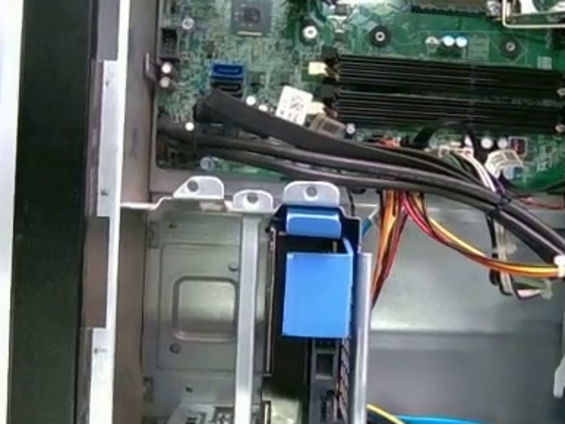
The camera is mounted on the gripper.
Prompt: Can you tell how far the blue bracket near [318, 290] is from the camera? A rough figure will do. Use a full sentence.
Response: From where the picture was taken, the blue bracket near [318, 290] is about 7 inches away.

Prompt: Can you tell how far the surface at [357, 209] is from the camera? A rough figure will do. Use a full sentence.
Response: From where the picture was taken, the surface at [357, 209] is about 12 inches away.

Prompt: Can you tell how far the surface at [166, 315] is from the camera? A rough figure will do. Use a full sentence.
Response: From where the picture was taken, the surface at [166, 315] is about 13 inches away.

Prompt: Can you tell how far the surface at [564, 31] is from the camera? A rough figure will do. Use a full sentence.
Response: From where the picture was taken, the surface at [564, 31] is about 13 inches away.

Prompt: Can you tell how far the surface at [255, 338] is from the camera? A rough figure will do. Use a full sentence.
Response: From where the picture was taken, the surface at [255, 338] is about 7 inches away.

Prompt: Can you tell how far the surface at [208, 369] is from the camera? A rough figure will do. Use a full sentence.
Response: From where the picture was taken, the surface at [208, 369] is about 13 inches away.

